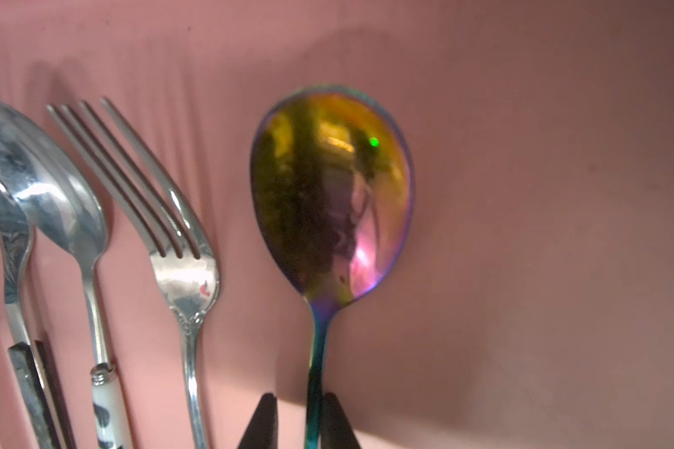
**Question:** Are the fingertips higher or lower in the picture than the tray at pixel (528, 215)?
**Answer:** lower

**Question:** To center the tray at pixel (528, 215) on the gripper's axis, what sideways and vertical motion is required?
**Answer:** right: 54 mm, up: 64 mm

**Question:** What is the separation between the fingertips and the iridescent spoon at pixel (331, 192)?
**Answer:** 68 mm

